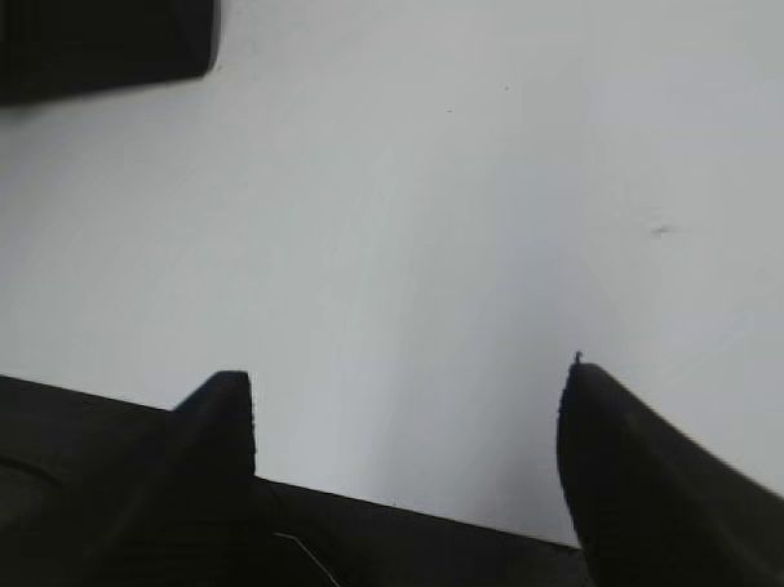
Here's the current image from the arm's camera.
How far off are the gripper fingertips from the bag at column 103, row 45? Report lengths in cm.
Answer: 35.3 centimeters
